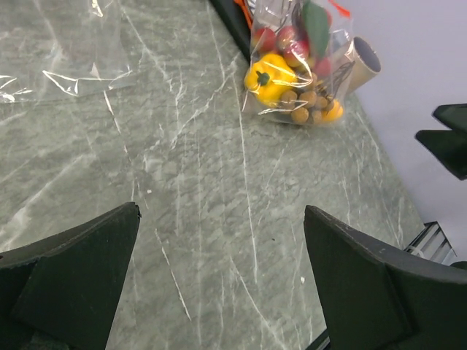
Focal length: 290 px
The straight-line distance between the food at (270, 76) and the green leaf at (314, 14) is 11.3 centimeters.
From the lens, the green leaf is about 42.6 centimeters away.
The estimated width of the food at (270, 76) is 6.6 centimeters.
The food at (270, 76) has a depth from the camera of 43.5 centimeters.
